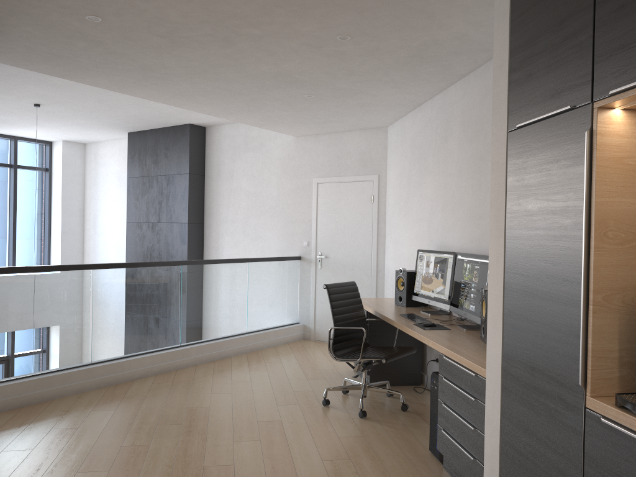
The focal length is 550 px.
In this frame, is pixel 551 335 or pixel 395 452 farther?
pixel 395 452

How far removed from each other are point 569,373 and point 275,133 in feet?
19.9

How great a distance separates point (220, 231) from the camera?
8.23 meters

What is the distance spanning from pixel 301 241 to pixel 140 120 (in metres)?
3.00

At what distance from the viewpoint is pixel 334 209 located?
7.03 m

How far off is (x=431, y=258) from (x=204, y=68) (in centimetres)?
244

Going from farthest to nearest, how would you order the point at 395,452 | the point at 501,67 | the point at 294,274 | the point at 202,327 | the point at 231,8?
the point at 294,274 > the point at 202,327 > the point at 395,452 > the point at 231,8 > the point at 501,67

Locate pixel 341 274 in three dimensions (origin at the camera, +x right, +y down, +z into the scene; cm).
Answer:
(30, 45, 696)

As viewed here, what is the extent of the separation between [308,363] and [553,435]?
3.97 meters

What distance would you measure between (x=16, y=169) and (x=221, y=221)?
165 inches

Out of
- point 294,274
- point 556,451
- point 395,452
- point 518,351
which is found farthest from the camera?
point 294,274

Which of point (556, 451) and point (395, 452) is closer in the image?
point (556, 451)

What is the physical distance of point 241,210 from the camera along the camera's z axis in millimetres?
7983

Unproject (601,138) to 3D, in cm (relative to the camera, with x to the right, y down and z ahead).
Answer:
(100, -35, 195)

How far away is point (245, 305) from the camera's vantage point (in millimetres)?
6522

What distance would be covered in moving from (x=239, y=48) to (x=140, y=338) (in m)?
2.97

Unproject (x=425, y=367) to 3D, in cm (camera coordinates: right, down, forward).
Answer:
(102, 122, 522)

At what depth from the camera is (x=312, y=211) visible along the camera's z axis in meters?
7.24

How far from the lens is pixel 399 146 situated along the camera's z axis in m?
6.15

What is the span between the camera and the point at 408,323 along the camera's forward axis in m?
4.13

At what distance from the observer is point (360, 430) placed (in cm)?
397

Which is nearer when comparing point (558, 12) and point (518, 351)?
point (558, 12)

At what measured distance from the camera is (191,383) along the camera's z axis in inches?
200
